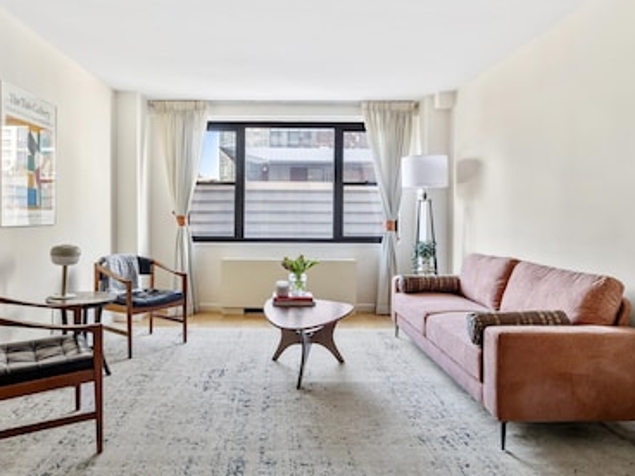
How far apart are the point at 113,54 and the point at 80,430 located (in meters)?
2.97

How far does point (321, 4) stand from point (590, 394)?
260 cm

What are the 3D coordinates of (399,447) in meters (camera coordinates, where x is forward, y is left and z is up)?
(2.77, -0.40, -1.05)

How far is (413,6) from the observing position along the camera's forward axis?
3340 millimetres

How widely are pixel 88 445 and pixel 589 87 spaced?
140 inches

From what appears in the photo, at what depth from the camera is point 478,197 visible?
532cm

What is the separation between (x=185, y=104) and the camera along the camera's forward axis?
6.16m

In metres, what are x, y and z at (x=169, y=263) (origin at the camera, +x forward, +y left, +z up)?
(6.29, 1.76, -0.29)

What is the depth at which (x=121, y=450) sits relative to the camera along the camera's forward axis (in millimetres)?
2640

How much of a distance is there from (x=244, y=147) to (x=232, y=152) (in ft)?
0.54

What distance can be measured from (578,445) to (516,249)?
1.91 meters

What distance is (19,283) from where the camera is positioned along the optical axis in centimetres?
364

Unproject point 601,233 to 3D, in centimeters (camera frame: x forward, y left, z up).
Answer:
(334, -169, 3)

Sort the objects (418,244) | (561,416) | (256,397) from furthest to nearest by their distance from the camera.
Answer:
(418,244)
(256,397)
(561,416)

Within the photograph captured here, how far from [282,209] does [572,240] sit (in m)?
3.59

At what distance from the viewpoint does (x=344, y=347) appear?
4.72 meters

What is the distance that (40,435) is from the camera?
278 centimetres

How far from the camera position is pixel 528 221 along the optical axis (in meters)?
4.26

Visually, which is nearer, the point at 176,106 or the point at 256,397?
the point at 256,397

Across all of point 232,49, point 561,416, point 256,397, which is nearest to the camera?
point 561,416

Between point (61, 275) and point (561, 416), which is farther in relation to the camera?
point (61, 275)

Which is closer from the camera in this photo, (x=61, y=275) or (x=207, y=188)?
(x=61, y=275)

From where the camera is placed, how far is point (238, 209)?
21.2 ft
